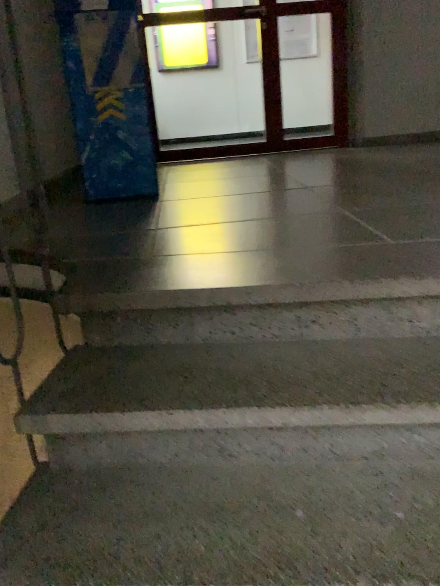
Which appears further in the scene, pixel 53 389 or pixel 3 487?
pixel 53 389

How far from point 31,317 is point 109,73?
1233 millimetres

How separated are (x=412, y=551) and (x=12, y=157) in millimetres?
1315

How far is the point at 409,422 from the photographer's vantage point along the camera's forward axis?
48.1 inches

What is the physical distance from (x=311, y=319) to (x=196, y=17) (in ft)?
12.3

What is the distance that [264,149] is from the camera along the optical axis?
4.77 meters

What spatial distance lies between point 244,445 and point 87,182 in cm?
196

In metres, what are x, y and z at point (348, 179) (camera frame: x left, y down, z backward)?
(-0.65, -0.58, -3.01)

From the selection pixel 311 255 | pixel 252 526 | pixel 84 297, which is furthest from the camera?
pixel 311 255

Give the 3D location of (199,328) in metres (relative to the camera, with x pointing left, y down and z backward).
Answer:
(0.05, 0.09, -1.58)

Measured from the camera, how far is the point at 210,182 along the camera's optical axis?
11.1 feet

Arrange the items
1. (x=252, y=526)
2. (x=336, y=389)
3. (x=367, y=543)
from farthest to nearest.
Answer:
(x=336, y=389), (x=252, y=526), (x=367, y=543)

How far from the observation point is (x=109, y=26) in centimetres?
275

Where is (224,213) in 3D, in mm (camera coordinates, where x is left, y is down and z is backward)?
(-20, -324, -2421)

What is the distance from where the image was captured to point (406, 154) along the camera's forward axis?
12.3 ft

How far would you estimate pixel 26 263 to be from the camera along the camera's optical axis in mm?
2071

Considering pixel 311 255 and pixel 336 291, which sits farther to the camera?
pixel 311 255

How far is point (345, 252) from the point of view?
1.68m

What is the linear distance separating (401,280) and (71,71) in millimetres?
2061

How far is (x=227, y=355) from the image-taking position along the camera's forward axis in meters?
1.47

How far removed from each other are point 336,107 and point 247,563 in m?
4.20

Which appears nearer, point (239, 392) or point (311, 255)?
point (239, 392)

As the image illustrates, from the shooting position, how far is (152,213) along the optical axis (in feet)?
8.39
